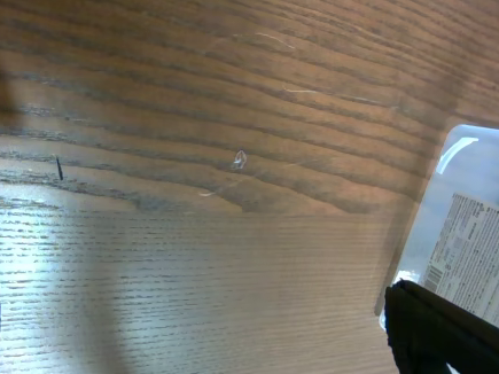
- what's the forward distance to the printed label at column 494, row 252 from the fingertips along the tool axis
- about 4 inches
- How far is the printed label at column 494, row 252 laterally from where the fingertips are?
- 6 inches right
